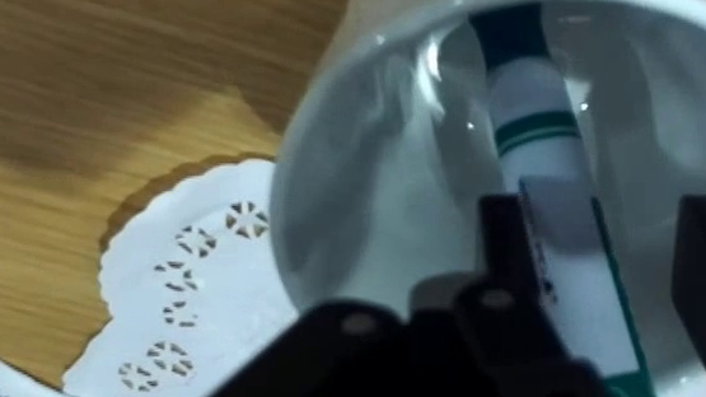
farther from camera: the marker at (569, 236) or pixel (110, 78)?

It would be pixel (110, 78).

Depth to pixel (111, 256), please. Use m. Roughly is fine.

Around 0.27 metres.

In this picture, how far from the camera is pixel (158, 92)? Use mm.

244 millimetres, roughly.

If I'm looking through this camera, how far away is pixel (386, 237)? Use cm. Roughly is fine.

19 centimetres or so.

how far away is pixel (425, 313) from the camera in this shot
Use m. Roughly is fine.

Roughly 0.13 metres from the viewpoint.

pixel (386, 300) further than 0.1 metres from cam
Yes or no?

Yes.

